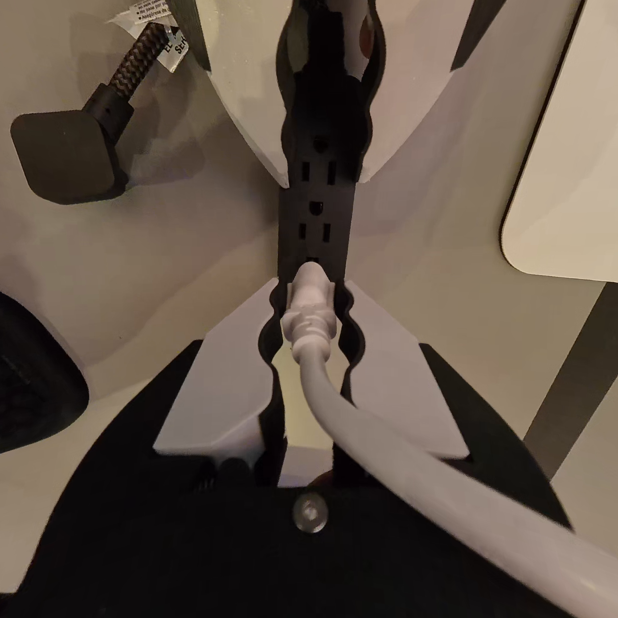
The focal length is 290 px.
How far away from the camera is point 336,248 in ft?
0.521

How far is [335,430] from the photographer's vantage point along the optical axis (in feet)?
0.219

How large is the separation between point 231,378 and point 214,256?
12.3 centimetres

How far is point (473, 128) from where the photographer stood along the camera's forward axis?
15.8 centimetres

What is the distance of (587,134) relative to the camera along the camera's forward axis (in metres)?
0.156

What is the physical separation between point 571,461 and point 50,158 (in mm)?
423

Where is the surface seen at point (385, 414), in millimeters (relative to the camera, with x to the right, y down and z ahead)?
(19, 26, 71)

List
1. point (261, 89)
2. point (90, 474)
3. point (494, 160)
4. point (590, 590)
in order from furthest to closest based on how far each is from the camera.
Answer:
point (494, 160) > point (261, 89) > point (90, 474) > point (590, 590)

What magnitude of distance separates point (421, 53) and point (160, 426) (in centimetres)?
12.5

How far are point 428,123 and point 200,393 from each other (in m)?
0.172

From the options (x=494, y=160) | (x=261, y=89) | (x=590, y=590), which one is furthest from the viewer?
(x=494, y=160)

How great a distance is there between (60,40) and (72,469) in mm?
308

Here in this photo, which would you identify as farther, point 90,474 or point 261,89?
point 261,89

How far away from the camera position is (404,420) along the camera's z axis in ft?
0.228

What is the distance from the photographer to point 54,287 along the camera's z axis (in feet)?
0.627

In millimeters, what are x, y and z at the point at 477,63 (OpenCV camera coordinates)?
(84, -122, 147)

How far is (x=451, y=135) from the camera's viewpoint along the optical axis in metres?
0.159

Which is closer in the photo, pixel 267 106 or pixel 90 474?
pixel 90 474

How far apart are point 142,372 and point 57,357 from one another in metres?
0.055

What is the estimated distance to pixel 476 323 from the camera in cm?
20.6

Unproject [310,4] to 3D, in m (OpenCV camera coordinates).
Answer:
(0.000, -0.136, 0.131)

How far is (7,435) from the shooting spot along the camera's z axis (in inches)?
8.44

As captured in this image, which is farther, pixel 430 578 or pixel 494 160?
pixel 494 160
